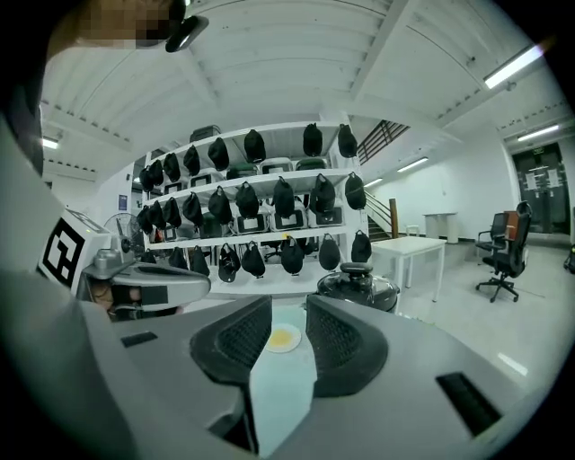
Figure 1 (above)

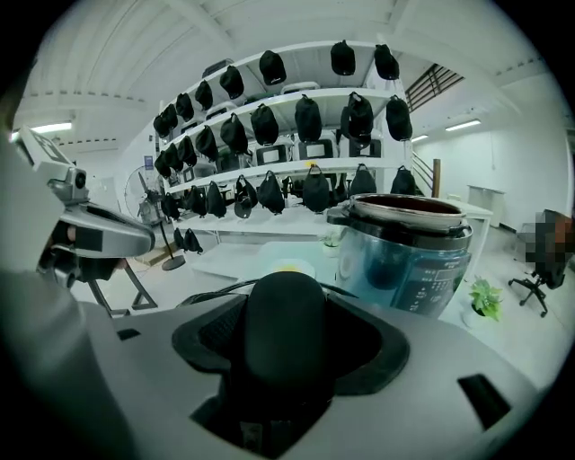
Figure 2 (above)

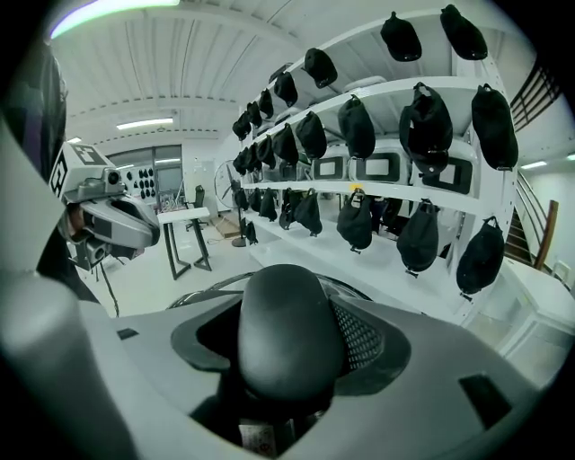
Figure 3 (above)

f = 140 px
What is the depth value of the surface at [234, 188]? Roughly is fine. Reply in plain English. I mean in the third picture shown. The distance from the camera to the surface at [234, 188] is 2.0 metres.
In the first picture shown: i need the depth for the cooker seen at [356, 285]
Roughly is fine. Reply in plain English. Measured from the camera, the cooker seen at [356, 285] is 0.3 metres away.
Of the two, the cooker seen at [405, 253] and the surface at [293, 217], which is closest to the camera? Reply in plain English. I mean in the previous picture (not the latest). Comparing the cooker seen at [405, 253] and the surface at [293, 217], the smaller distance from the camera belongs to the cooker seen at [405, 253].
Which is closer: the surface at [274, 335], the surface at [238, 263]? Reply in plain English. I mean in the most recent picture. Between the surface at [274, 335] and the surface at [238, 263], the one more in the foreground is the surface at [274, 335].
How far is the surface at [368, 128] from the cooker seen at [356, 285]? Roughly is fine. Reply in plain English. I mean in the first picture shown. The surface at [368, 128] and the cooker seen at [356, 285] are 4.9 metres apart.
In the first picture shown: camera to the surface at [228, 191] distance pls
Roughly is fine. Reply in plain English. The camera depth at the surface at [228, 191] is 1.0 metres.
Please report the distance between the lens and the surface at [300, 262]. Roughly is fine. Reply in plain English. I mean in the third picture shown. The camera's distance to the surface at [300, 262] comes out to 1.5 metres.
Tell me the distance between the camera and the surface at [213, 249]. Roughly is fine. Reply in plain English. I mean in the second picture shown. The camera is separated from the surface at [213, 249] by 1.7 metres.
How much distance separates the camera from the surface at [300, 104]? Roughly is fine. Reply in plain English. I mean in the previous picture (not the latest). Along the camera's viewing axis, the surface at [300, 104] is 0.5 metres out.
